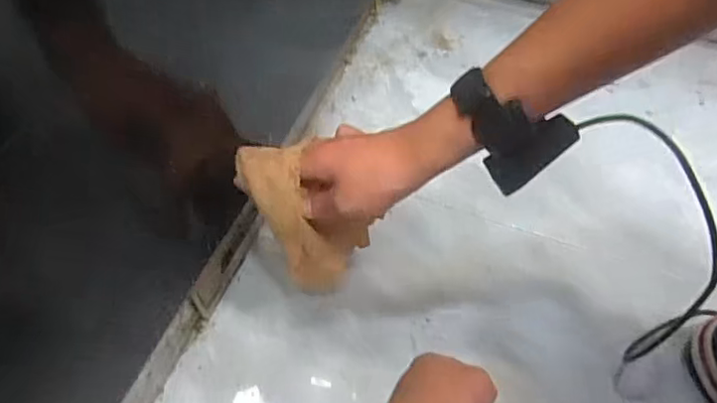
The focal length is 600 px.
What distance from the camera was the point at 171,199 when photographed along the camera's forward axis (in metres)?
0.64

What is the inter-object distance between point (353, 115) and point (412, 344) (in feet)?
1.02

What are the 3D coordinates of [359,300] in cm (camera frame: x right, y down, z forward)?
(0.2, 10.0, 60.9)

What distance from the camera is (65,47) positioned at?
1.815ft

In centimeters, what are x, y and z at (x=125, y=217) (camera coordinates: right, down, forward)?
(-25.0, 1.8, 64.9)

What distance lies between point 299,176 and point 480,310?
0.25m

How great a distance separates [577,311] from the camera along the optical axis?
0.59 metres

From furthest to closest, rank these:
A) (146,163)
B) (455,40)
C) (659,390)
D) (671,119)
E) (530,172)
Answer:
(455,40) > (671,119) > (146,163) > (659,390) > (530,172)

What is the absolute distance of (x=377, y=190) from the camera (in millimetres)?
435

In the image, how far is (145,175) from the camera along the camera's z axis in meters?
0.63

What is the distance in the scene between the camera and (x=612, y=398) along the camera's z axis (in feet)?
1.80

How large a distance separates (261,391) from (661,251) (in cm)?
42.9

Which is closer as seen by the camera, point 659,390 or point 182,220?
point 659,390

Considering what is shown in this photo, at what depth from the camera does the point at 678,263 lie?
614 mm

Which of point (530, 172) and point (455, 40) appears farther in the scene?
point (455, 40)

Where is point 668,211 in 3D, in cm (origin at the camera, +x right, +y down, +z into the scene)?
(33.4, 1.1, 64.4)

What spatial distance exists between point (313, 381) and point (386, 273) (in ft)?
0.44

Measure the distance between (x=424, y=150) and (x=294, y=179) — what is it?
10.9cm

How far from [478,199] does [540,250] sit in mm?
87

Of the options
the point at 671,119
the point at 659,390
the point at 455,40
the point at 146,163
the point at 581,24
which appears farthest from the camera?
the point at 455,40

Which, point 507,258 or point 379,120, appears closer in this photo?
point 507,258

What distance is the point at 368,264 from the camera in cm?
63.0

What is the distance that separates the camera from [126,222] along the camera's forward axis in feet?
2.14
